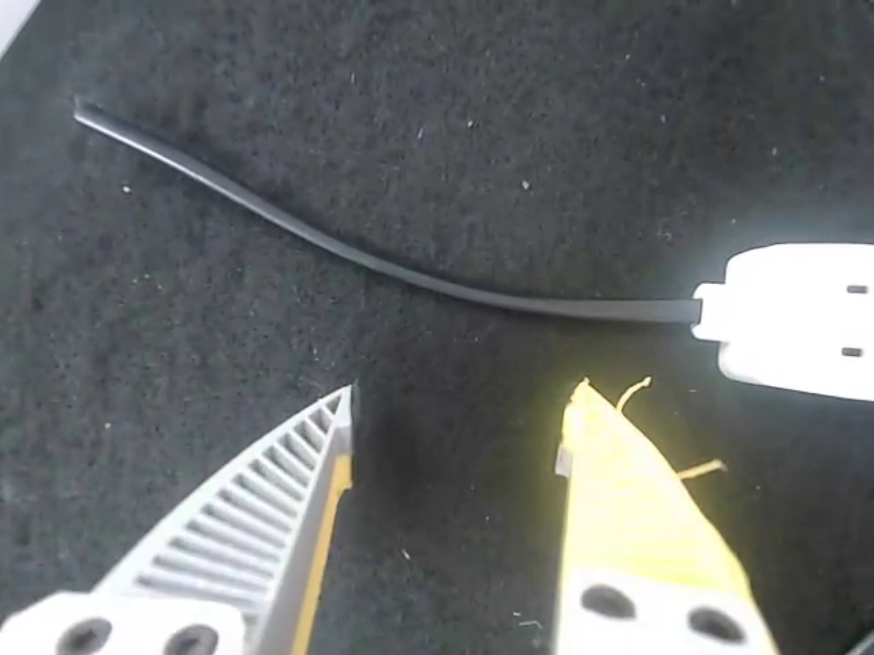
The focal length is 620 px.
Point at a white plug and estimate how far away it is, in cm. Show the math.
Location: (790, 314)
Edges: (783, 244), (783, 386)
Apparent size = 386 - 244 = 142 px
Actual size: about 2.7 cm
Depth = focal length * actual size / apparent size = 620 * 2.7 / 142 = 11.8 cm
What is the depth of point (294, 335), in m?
0.132
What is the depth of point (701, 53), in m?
0.137
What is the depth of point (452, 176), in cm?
13.4
